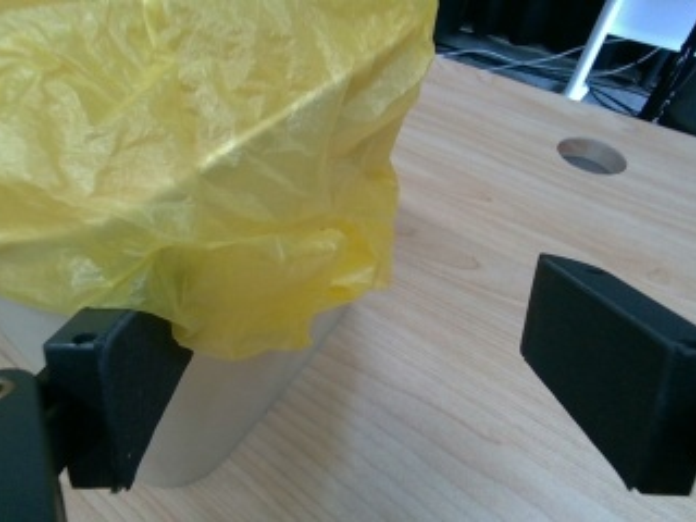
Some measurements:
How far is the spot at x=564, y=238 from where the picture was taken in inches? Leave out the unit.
11.9
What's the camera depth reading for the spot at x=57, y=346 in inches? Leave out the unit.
2.4
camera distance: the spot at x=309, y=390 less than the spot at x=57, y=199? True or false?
False.
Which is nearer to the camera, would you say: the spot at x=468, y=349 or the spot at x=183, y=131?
spot at x=183, y=131
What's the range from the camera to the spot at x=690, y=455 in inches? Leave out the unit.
2.7
